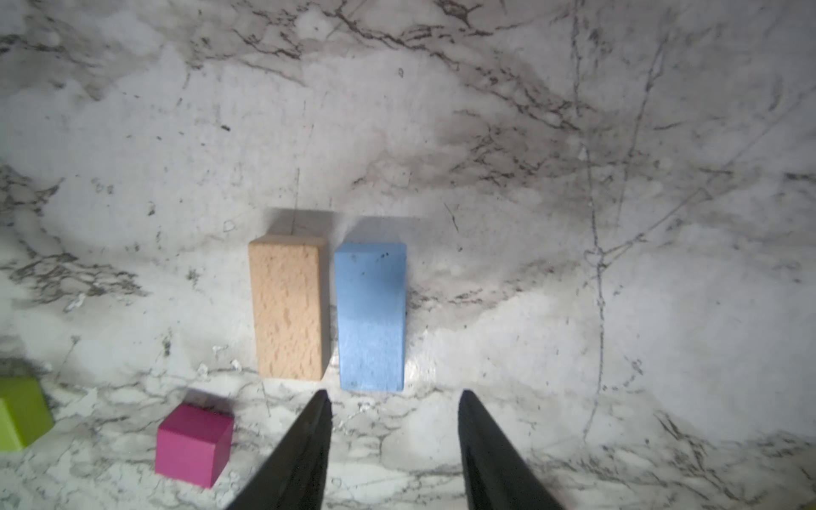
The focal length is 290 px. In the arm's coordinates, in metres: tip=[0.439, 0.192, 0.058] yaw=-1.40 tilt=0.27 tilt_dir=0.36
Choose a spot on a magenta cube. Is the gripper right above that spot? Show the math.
Magenta cube: at (194, 440)
Spot straight below the gripper: (397, 357)
Offset right in the image ≈ -0.099 m
Offset up in the image ≈ -0.046 m
Image right, in the arm's axes = (cos(yaw), sin(yaw)) = (cos(-1.40), sin(-1.40)) = (0.170, -0.985)
Image up, in the arm's axes = (-sin(yaw), cos(yaw)) = (0.985, 0.170)
Move = offset right · image right + offset up · image up = -0.099 · (0.170, -0.985) + (-0.046) · (0.985, 0.170) = (-0.062, 0.090) m
Goal = tip + move = (0.439, 0.192) + (-0.062, 0.090) = (0.377, 0.282) m
Distance to move = √((-0.062)² + 0.090²) = 0.109 m
Lined up (within 0.02 m)? 0.109 ≥ 0.02, so no
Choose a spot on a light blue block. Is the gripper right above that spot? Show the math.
Light blue block: at (369, 266)
Spot straight below the gripper: (397, 357)
Offset right in the image ≈ -0.011 m
Offset up in the image ≈ 0.038 m
Image right, in the arm's axes = (cos(yaw), sin(yaw)) = (cos(-1.40), sin(-1.40)) = (0.170, -0.985)
Image up, in the arm's axes = (-sin(yaw), cos(yaw)) = (0.985, 0.170)
Move = offset right · image right + offset up · image up = -0.011 · (0.170, -0.985) + 0.038 · (0.985, 0.170) = (0.036, 0.017) m
Goal = tip + move = (0.439, 0.192) + (0.036, 0.017) = (0.475, 0.209) m
Distance to move = √(0.036² + 0.017²) = 0.040 m
Lined up (within 0.02 m)? 0.040 ≥ 0.02, so no
